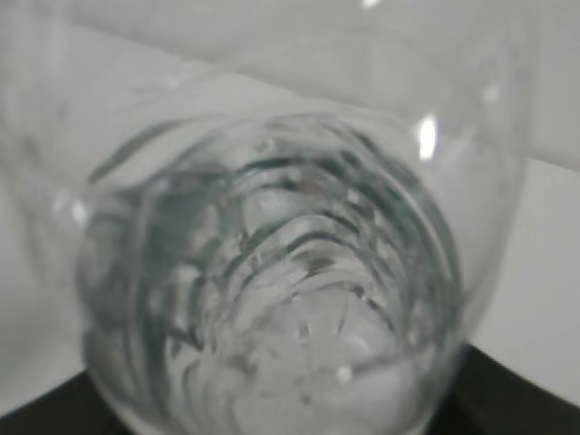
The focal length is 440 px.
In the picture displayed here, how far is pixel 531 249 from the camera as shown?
1.404 ft

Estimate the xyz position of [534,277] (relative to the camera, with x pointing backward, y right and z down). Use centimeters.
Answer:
(-40.4, 21.8, 6.9)

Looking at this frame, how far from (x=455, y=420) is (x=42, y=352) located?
29.0cm

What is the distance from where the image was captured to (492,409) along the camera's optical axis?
2.48 inches

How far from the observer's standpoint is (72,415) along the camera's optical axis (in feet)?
0.208

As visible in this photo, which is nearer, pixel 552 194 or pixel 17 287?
pixel 17 287

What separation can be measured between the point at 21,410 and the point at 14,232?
0.315 m

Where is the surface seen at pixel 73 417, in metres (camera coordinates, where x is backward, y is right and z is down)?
(-0.063, -0.031, 0.030)

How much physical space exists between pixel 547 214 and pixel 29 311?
0.476 metres

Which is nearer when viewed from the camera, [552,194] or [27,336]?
[27,336]

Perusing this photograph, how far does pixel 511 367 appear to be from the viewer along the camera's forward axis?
1.114 ft

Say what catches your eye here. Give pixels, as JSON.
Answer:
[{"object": "bottle", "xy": [273, 282]}]

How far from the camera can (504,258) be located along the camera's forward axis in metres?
0.413

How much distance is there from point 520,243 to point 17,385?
42.3 centimetres

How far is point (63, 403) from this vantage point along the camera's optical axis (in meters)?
0.067

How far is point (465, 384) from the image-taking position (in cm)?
7.1

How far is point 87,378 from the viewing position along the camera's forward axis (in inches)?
3.00
